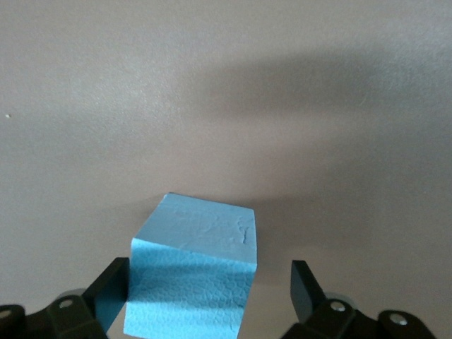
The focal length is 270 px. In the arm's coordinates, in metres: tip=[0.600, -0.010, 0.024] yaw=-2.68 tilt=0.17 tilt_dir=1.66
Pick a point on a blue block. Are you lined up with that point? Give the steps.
Blue block: at (194, 279)
Spot straight below the gripper: (211, 276)
Offset right in the picture ~ -0.004 m
Offset up in the picture ~ 0.017 m
Picture right, in the arm's axes = (cos(yaw), sin(yaw)) = (cos(-2.68), sin(-2.68)) = (-0.895, -0.445)
Picture up, in the arm's axes = (-sin(yaw), cos(yaw)) = (0.445, -0.895)
Move = offset right * picture right + offset up * picture up = -0.004 * (-0.895, -0.445) + 0.017 * (0.445, -0.895) = (0.011, -0.013) m
New position = tip + move = (0.600, -0.010) + (0.011, -0.013) = (0.611, -0.023) m
Distance to move = sqrt(0.011**2 + (-0.013)**2) = 0.017 m
Lined up (within 0.02 m)? 0.017 < 0.02, so yes
